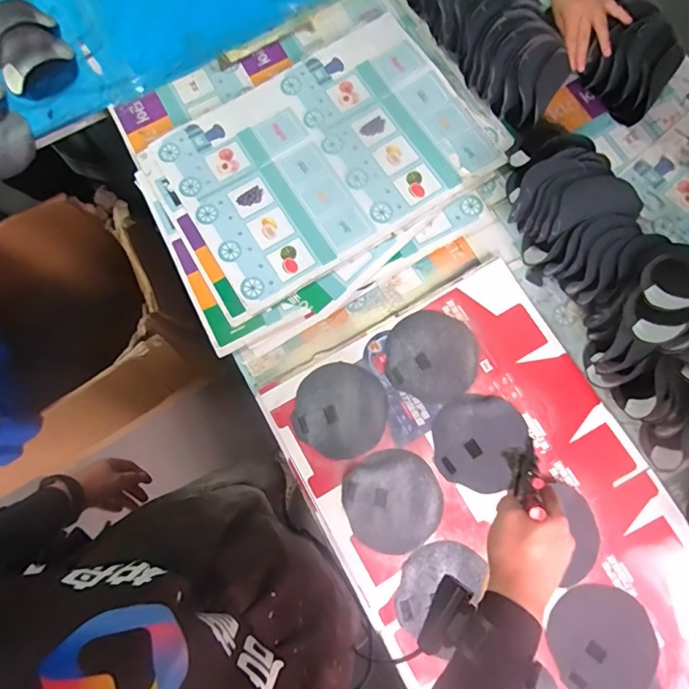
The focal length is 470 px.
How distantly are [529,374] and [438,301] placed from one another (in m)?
0.188

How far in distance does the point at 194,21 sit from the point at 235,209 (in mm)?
447

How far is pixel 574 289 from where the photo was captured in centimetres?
75.0

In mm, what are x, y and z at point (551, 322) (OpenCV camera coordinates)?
(343, -37, 775)

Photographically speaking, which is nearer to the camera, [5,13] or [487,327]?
[487,327]

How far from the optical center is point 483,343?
0.765 m

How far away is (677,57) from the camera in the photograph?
2.720ft

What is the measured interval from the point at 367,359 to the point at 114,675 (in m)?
0.560

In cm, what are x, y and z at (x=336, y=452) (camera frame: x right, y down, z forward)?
(-1.3, 16.7, 73.0)

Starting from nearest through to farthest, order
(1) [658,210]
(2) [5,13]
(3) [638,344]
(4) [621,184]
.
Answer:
(3) [638,344]
(4) [621,184]
(1) [658,210]
(2) [5,13]

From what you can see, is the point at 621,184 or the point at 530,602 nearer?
the point at 530,602

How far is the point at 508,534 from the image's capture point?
0.451 meters

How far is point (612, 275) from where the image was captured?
2.288 feet

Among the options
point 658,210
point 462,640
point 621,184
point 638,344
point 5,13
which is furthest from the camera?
point 5,13

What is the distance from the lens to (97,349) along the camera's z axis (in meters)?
1.206

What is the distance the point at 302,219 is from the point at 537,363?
46.7 cm

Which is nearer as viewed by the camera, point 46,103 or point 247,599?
point 247,599

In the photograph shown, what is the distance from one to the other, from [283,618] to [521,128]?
84.2 cm

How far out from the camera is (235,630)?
0.335 m

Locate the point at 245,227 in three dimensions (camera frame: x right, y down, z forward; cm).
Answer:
(-17.5, -20.7, 82.8)

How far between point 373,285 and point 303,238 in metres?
0.149

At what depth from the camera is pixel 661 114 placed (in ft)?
2.871

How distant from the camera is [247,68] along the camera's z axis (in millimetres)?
927
